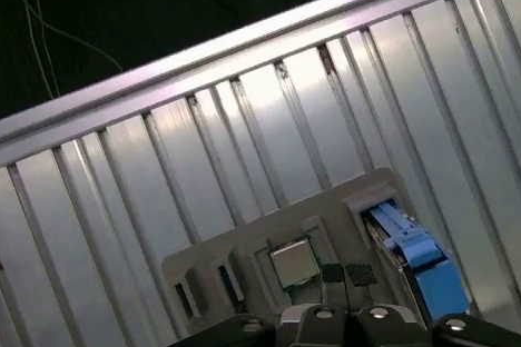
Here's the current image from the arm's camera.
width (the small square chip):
0.034 m
